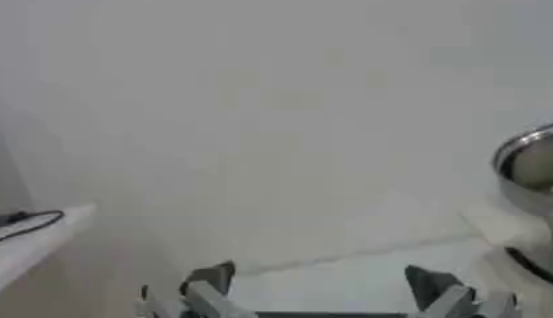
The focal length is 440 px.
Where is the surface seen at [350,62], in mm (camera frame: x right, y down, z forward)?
(115, -148, 669)

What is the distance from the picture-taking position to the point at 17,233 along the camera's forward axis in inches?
24.62

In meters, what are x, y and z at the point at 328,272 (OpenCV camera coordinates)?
(0.087, 0.188, 0.721)

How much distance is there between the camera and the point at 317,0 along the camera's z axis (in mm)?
653

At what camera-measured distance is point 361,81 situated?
67.4 centimetres

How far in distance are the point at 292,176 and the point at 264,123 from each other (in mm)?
100

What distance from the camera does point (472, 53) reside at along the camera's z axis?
2.075ft

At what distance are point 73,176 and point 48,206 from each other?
0.08 m

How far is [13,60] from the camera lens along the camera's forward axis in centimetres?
76.6

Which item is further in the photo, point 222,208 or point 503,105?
point 222,208

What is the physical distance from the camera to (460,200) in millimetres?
697

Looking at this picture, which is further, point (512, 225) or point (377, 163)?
point (377, 163)

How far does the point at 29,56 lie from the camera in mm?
759

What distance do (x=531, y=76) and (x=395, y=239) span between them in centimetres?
33.0

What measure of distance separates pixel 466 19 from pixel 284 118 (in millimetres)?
309

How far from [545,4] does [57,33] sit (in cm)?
75.4

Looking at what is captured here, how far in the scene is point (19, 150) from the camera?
0.81 meters

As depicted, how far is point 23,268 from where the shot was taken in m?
0.53

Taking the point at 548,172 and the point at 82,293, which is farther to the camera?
the point at 82,293

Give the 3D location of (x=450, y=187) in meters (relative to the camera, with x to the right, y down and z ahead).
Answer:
(0.282, 0.046, 0.694)

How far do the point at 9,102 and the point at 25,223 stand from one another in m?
0.24

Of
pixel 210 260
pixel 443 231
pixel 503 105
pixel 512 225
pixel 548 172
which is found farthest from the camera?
pixel 210 260

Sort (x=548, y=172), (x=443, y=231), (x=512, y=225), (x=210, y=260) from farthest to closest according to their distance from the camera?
(x=210, y=260) → (x=443, y=231) → (x=548, y=172) → (x=512, y=225)
